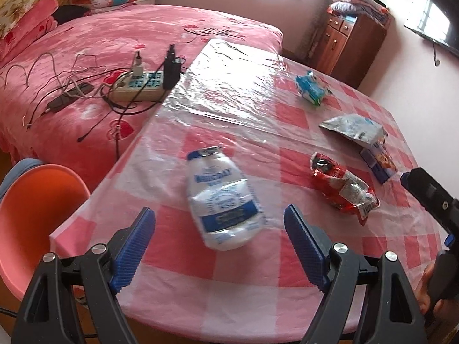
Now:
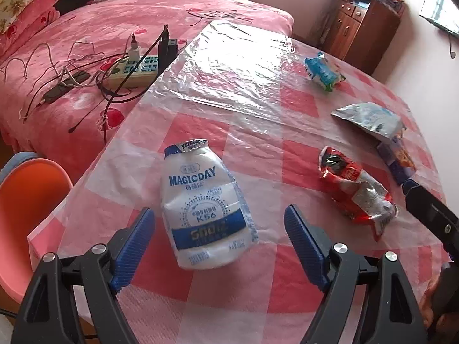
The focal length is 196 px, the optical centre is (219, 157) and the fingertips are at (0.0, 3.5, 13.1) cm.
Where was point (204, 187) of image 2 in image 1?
[223, 183]
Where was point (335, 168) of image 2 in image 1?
[323, 169]
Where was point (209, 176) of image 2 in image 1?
[226, 175]
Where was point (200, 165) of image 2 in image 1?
[218, 167]
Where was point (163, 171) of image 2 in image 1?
[187, 172]
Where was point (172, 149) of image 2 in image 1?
[193, 154]
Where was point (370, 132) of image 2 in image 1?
[353, 140]
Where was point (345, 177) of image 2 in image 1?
[332, 175]
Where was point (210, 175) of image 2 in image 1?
[227, 175]
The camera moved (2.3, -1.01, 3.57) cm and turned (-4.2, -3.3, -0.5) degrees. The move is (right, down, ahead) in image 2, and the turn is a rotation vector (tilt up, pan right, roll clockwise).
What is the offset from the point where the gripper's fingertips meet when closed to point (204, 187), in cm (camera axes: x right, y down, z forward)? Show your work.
In image 1: (223, 183)
Lens distortion: small
Corrected for the turn = (223, 183) rotated by (4.2, 3.3, 0.5) degrees = (234, 169)
Parallax in x = 234 - 204 = 30 px
Pixels from centre = 234 - 219 = 15 px
Depth = (focal length * move right - pixels from centre * move ahead) / parallax = (196 * 2.3 - 15 * 3.57) / 30 = (450.8 - 53.55) / 30 = 397.25 / 30 = 13.2 cm
Right of the camera = (x - centre x) * depth / focal length = (204 - 219) * 13.2 / 196 = -1.0 cm
Down from the camera = (y - centre y) * depth / focal length = (187 - 157) * 13.2 / 196 = 2.0 cm
From the fingertips = (right, down, depth) - fingertips = (-1.0, 2.0, 13.2) - (0.0, 3.5, 13.1) = (-1.0, -1.5, 0.1) cm
Between the fingers? maybe
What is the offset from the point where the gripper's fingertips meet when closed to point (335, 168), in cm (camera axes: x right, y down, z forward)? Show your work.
In image 1: (323, 169)
Lens distortion: large, but it has little effect on this depth
Corrected for the turn = (323, 169) rotated by (4.2, 3.3, 0.5) degrees = (338, 156)
Parallax in y = 156 - 168 = -12 px
Pixels from centre = 156 - 157 = -1 px
Depth = (focal length * move down - pixels from centre * move ahead) / parallax = (196 * (-1.01) - (-1) * 3.57) / (-12) = (-197.96 - (-3.57)) / (-12) = -194.39 / (-12) = 16.2 cm
Right of the camera: about 10.9 cm
Down from the camera: about 1.1 cm
From the fingertips = (right, down, depth) - fingertips = (10.9, 1.1, 16.2) - (0.0, 3.5, 13.1) = (10.9, -2.4, 3.1) cm
Between the fingers? no
